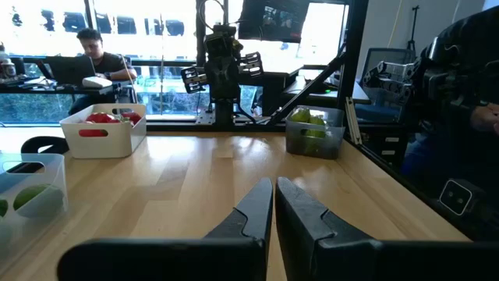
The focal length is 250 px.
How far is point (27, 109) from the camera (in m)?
3.105
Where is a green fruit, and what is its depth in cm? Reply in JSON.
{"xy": [300, 116], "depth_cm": 65.8}
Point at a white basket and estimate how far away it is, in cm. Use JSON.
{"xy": [115, 145], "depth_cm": 55.6}
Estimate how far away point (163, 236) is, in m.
0.338
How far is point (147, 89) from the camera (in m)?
3.393
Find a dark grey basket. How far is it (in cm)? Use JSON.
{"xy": [321, 147], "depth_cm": 59.7}
